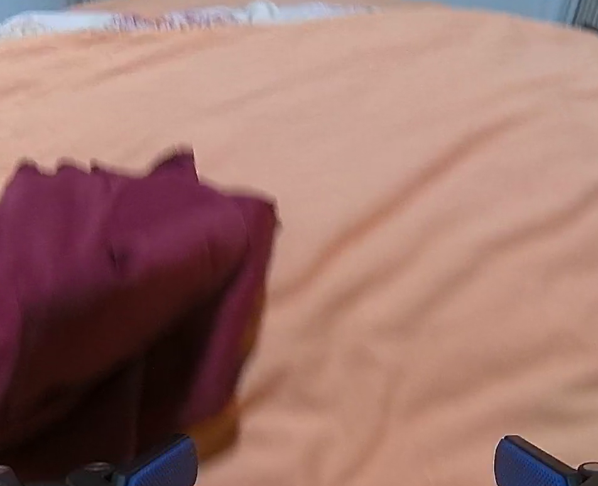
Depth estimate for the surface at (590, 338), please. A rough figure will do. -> 0.22m.
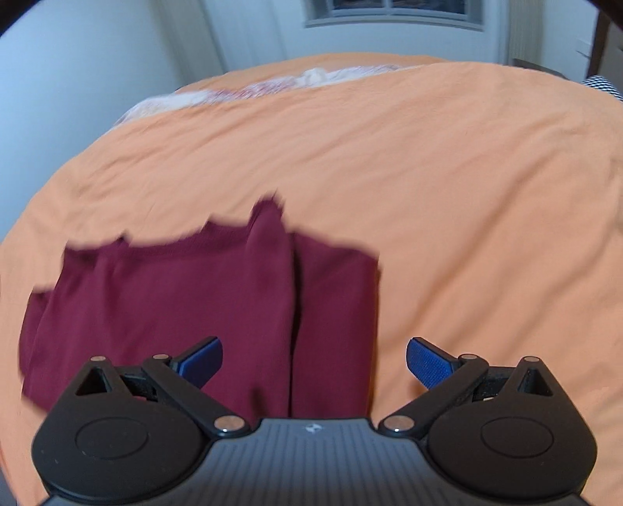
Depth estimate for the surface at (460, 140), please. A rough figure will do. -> 0.30m.
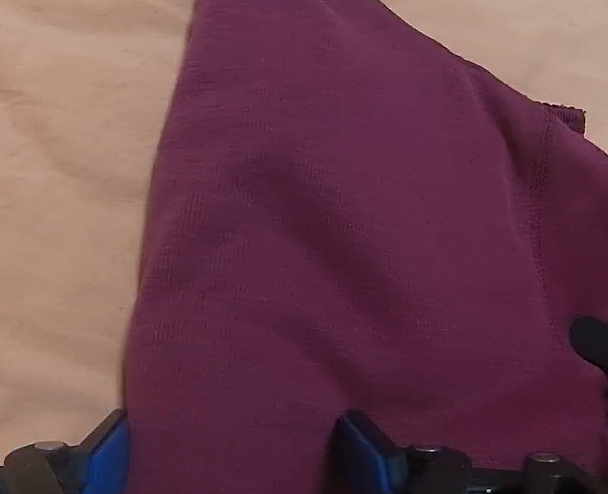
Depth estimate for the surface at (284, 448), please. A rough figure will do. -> 0.14m.
